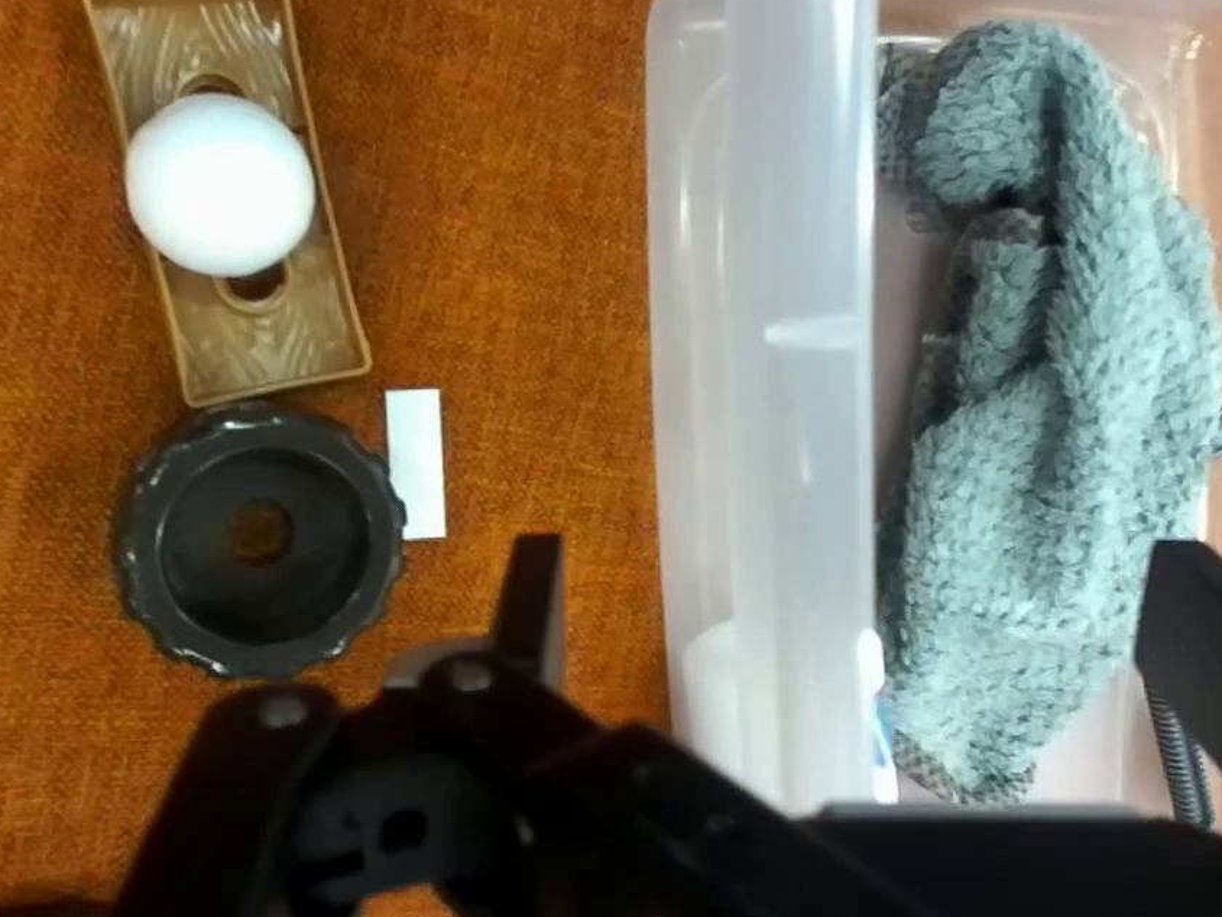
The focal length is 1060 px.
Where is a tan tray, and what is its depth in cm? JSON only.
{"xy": [194, 33], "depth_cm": 23.2}
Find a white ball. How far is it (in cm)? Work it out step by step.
Position in the image: (220, 175)
Opposite edges: (156, 249), (282, 123)
Size in the image = √((282 − 156)² + (249 − 123)²) = 178 px
Actual size ≈ 3.6 cm
Depth = focal length × actual size / size in the image = 1060 × 3.6 / 178 = 21.4 cm
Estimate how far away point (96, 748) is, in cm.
24.4
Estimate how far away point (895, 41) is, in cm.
28.3
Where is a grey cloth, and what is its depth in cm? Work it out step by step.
Position in the image: (1075, 359)
Opposite edges: (1051, 26), (1053, 733)
Size in the image = √((1053 − 1051)² + (733 − 26)²) = 707 px
Actual size ≈ 17.9 cm
Depth = focal length × actual size / size in the image = 1060 × 17.9 / 707 = 26.8 cm
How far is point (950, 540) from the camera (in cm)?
25.9
